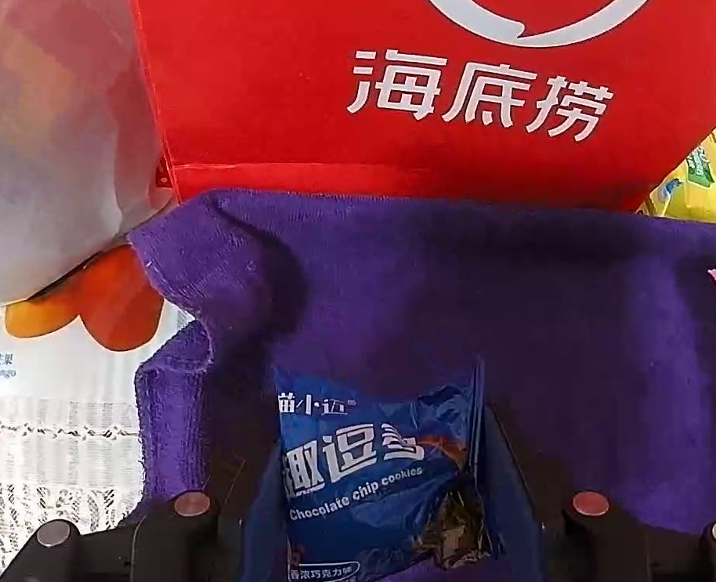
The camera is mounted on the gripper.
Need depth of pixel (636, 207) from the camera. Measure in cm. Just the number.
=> 21.0
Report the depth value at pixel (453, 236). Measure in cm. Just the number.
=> 20.3
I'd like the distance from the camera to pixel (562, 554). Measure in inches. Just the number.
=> 2.6
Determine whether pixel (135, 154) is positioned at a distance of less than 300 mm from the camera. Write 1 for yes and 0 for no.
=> 1
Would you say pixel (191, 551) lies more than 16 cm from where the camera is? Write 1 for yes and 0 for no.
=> 0
